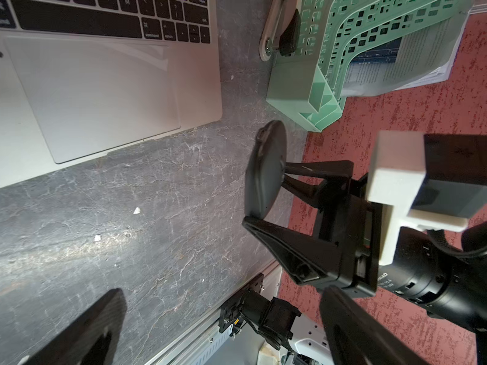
Test item: indicate whether the laptop at column 64, row 80 is located left or right of the gripper. left
How far forward of the tool tip is the laptop at column 64, row 80, along the tool axis in cm? 11.9 centimeters
Am I supposed to move up or down in my camera frame to point at the laptop at column 64, row 80? up
